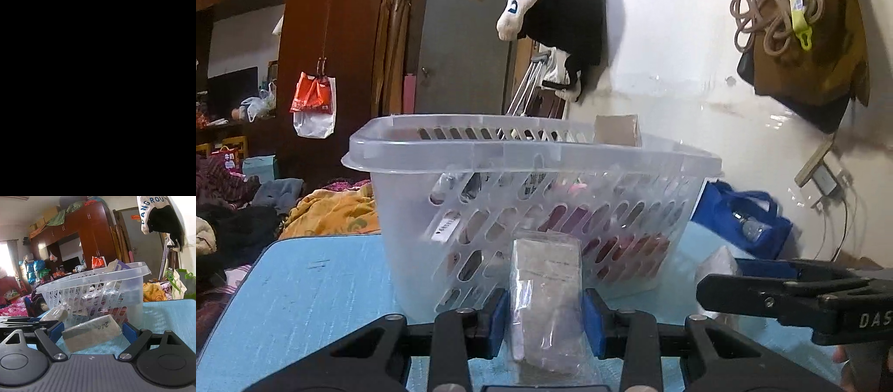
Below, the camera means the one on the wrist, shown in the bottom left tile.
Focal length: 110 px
<question>the depth at the box at (117, 266)? Answer in feet. Use a full sentence.</question>
<answer>The box at (117, 266) lies at roughly 0.8 feet from the camera.</answer>
<question>Hey, which is nearer the camera, the spot at pixel (141, 235) or the spot at pixel (61, 260)? Use a full sentence.</question>
<answer>Between the spot at pixel (141, 235) and the spot at pixel (61, 260), the one more in the foreground is the spot at pixel (141, 235).</answer>
<question>What's the z-distance of the spot at pixel (127, 318) from the camera? Answer in feet. Use a full sentence.</question>
<answer>Relative to the camera, the spot at pixel (127, 318) sits at a depth of 0.7 feet.</answer>
<question>Range to the spot at pixel (171, 268)? Answer in feet. Use a full sentence.</question>
<answer>The spot at pixel (171, 268) is at a depth of 4.1 feet.</answer>
<question>Can you estimate how far the box at (117, 266) is from the spot at pixel (171, 268)? Answer in feet. Use a full sentence.</question>
<answer>The segment joining the spot at pixel (171, 268) and the box at (117, 266) has a length of 4.6 feet.</answer>
<question>How far does the spot at pixel (101, 218) lie from the point of view of this shot? Answer in feet. Use a full sentence.</question>
<answer>In camera coordinates, the spot at pixel (101, 218) has a depth of 7.0 feet.</answer>
<question>how far away is the spot at pixel (115, 212) from the camera in this shot
Answer in feet. Use a full sentence.</question>
<answer>As far as I can tell, the spot at pixel (115, 212) is 7.7 feet from the camera.</answer>
